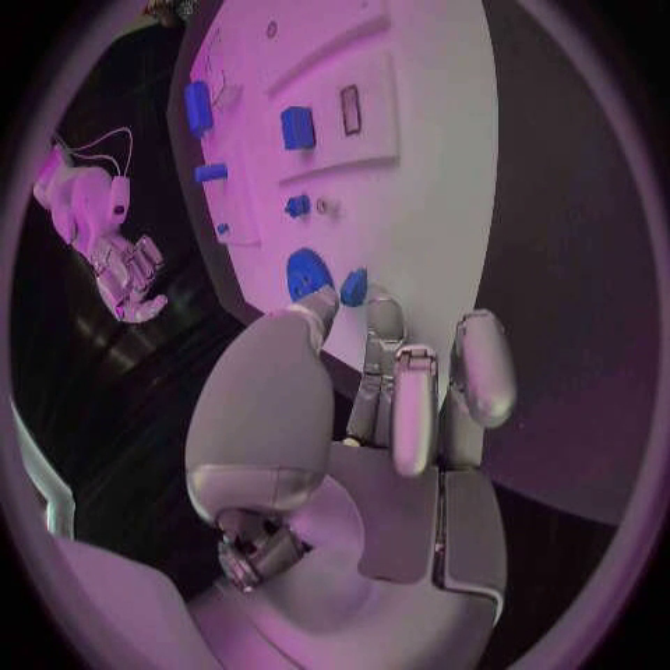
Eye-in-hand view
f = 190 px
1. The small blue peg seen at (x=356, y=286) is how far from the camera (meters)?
0.142
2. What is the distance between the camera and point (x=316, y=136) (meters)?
0.105
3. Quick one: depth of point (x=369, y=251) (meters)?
0.140
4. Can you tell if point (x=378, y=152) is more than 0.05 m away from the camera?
yes
